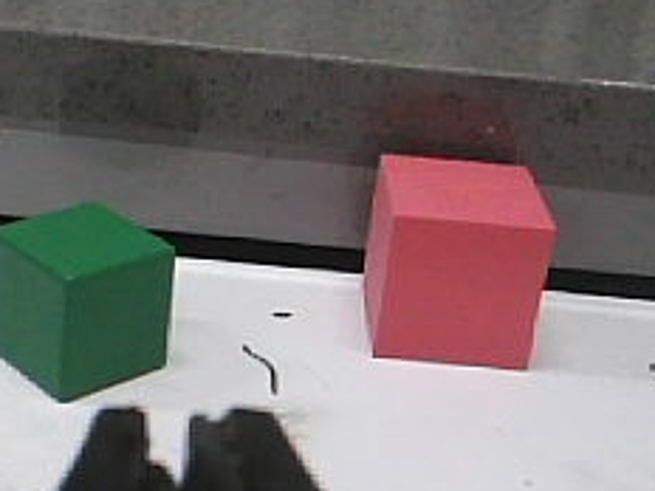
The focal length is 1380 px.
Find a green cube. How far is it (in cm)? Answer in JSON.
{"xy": [80, 277], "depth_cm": 46.4}
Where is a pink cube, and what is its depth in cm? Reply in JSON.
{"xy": [464, 229], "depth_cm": 50.4}
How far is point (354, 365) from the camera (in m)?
0.522
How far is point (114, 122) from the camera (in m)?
0.573
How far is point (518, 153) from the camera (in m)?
0.568
